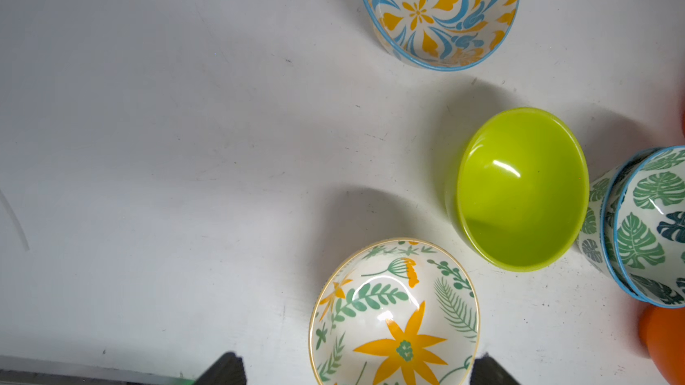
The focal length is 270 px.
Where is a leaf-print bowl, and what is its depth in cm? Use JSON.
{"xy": [393, 334], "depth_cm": 22.9}
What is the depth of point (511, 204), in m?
0.240
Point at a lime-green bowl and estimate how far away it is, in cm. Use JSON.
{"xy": [521, 188], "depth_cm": 23.8}
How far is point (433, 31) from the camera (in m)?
0.232
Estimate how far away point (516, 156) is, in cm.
23.1
